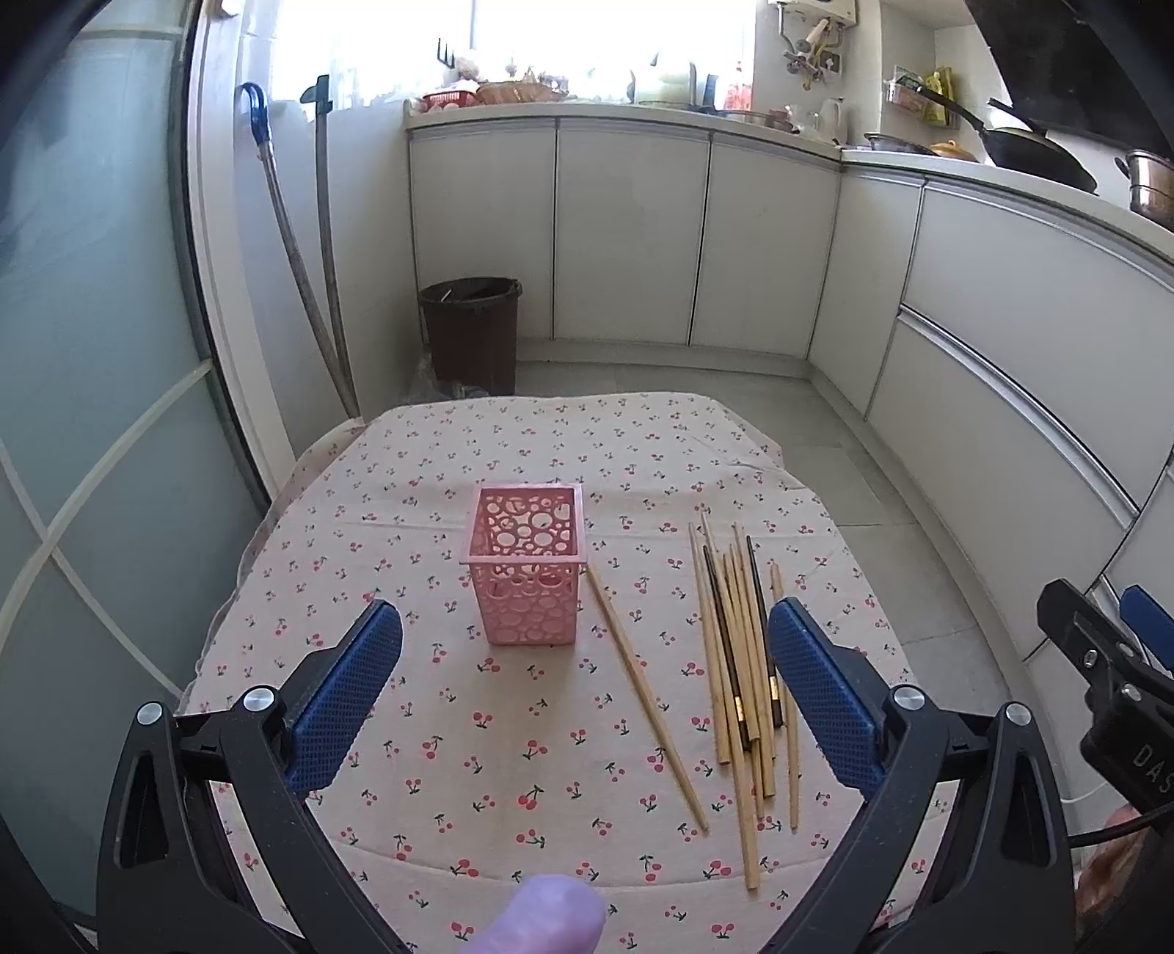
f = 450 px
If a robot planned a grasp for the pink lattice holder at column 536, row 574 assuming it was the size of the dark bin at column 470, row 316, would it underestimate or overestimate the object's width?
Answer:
overestimate
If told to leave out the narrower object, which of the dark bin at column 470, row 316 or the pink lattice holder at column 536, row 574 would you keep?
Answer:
the dark bin
